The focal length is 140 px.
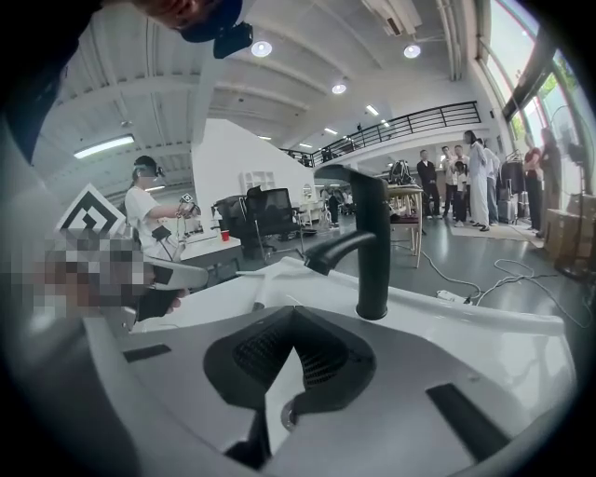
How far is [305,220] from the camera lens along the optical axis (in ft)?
16.401

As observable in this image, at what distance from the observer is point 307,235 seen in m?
3.135

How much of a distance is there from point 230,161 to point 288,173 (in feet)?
6.557

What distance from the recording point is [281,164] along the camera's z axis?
446.4 centimetres

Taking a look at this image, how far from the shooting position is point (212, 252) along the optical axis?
2.721 ft

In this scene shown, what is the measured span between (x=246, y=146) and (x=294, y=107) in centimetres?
455.8

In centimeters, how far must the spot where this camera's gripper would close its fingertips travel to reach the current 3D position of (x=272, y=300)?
17.6

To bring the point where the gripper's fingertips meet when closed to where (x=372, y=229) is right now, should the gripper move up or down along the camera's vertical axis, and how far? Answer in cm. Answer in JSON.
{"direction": "up", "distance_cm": 6.0}

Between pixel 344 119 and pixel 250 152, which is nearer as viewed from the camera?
pixel 250 152

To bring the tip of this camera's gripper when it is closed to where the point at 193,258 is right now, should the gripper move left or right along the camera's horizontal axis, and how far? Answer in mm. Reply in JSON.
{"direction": "left", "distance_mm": 641}

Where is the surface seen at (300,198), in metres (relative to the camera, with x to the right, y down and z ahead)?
(0.089, -1.344, 4.939)

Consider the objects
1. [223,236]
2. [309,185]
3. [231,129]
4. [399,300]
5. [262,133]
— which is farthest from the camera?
[262,133]

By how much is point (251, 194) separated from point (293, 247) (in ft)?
3.910

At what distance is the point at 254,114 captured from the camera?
5.573 meters

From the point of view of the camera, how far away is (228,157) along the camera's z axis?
3.218m

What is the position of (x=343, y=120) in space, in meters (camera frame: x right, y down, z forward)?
(2.200, -5.627, 5.532)

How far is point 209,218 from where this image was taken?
275.6 cm

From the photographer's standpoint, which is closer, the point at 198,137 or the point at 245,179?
the point at 198,137

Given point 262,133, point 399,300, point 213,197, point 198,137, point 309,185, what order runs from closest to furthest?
1. point 399,300
2. point 198,137
3. point 213,197
4. point 309,185
5. point 262,133

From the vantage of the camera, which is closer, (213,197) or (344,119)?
(213,197)

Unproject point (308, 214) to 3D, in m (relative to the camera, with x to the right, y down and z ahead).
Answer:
(0.378, -0.756, 4.851)

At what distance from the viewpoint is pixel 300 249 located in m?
2.189

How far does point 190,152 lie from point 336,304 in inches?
158.45

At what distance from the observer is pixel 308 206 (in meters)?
4.947

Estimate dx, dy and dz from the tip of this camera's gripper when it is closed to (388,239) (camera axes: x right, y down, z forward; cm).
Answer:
(11.1, -4.9, 3.8)

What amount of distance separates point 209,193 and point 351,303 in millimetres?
3428

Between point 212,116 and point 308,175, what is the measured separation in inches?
217.14
